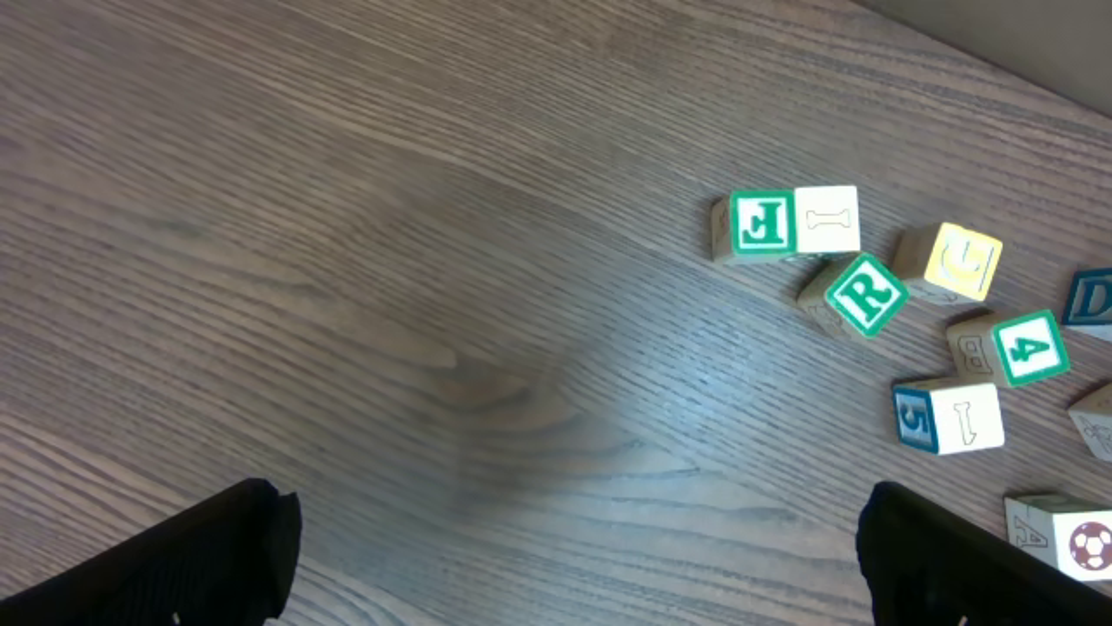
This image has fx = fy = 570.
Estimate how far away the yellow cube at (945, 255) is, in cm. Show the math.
Real size ~ 3.8 cm
Edges: (930, 301), (956, 224)
Size in pixels = sqrt((956 - 930)**2 + (301 - 224)**2) = 81 px
Depth = focal length * real size / size in pixels = 570 * 3.8 / 81 = 26.7 cm
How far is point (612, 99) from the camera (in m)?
0.291
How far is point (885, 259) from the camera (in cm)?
28.9
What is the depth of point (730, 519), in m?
0.281
